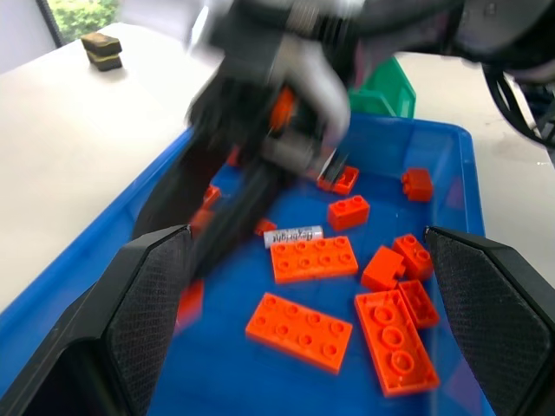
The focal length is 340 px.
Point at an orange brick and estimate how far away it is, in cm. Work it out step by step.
Location: (291, 328)
Edges: (255, 312), (345, 349)
Apparent size = √((345 − 255)² + (349 − 312)²) = 97 px
Real size ≈ 5.7 cm
Distance = focal length × real size ÷ apparent size = 340 × 5.7 ÷ 97 = 20.0 cm
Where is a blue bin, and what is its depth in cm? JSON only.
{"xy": [218, 373], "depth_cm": 19.3}
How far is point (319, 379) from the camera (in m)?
0.189
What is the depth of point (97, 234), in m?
0.201
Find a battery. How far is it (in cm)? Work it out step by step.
Location: (305, 233)
Edges: (264, 240), (322, 230)
Apparent size = √((322 − 264)² + (240 − 230)²) = 59 px
Real size ≈ 4.3 cm
Distance = focal length × real size ÷ apparent size = 340 × 4.3 ÷ 59 = 24.8 cm
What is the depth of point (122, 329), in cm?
6.1
